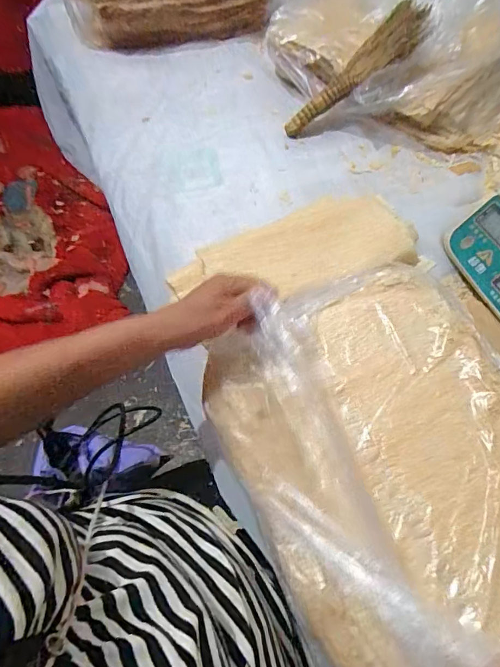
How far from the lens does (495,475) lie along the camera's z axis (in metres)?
0.384

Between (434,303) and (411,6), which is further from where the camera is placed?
(411,6)

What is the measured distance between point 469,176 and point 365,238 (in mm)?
259

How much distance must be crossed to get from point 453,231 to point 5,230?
1480 mm

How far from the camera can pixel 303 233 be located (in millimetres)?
582

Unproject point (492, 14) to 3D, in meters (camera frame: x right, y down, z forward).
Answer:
(0.421, -0.551, 0.663)

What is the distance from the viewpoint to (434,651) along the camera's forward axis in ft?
0.938

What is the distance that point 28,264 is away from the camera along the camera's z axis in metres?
1.402

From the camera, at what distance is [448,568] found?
0.356 m

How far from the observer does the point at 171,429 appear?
3.759 feet

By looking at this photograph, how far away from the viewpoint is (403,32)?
0.653 meters

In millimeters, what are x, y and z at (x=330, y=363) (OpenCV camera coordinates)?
(93, 33, 457)

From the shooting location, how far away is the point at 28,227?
1.550m

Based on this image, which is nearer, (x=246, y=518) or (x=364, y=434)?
(x=364, y=434)

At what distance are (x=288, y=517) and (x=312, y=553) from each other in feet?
0.118

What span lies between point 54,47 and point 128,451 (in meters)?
0.919

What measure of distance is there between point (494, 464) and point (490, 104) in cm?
64.1

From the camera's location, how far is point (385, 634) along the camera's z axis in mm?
337

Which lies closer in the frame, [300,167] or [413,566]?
[413,566]

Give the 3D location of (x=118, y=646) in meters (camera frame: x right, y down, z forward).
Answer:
(-0.070, 0.175, 0.256)

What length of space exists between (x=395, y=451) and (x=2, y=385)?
1.180ft

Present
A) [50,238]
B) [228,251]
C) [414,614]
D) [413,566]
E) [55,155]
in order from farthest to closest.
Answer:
[55,155] > [50,238] > [228,251] > [413,566] > [414,614]

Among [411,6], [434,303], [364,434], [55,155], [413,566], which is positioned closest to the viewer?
[413,566]
